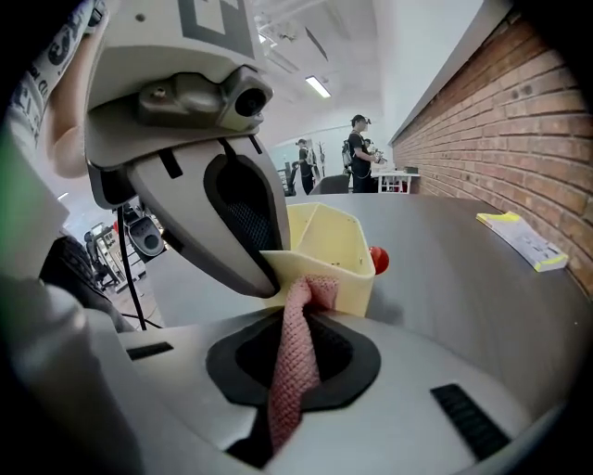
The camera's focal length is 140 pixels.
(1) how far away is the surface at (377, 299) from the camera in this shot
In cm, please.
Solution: around 15.1 cm
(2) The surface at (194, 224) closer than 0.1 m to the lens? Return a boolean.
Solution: true
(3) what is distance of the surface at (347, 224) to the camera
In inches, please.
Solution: around 6.9 in
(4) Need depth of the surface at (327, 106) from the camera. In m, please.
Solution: around 3.660 m
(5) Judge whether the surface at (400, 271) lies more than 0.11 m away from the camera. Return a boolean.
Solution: true
